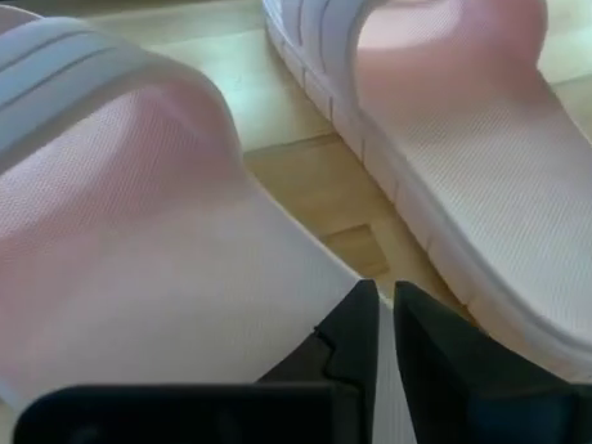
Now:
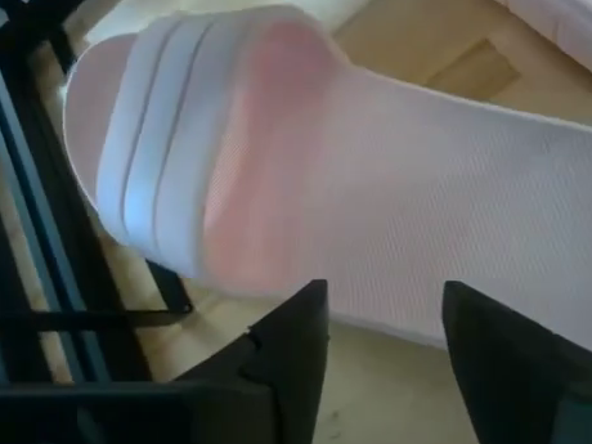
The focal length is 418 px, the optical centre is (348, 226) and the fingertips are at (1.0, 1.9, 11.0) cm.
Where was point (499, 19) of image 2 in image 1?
[385, 214]
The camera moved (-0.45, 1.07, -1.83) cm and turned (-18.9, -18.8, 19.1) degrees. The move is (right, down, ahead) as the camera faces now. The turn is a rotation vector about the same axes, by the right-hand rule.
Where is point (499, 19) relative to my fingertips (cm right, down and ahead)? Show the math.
Match in image 1: (385, 214)
Lens distortion: small
Corrected for the turn = (385, 214) rotated by (18.9, 18.8, -19.1) degrees = (507, 23)
Shift in x = 507 - 499 = 8 px, too small to triangulate
Depth ≈ 16.8 cm
Right of the camera ≈ 6.2 cm
Down from the camera ≈ -8.4 cm
Offset = (right, down, depth) - fingertips = (6.2, -8.4, 16.8) - (1.0, 1.9, 11.0) = (5.2, -10.3, 5.8) cm
Between the fingers? no
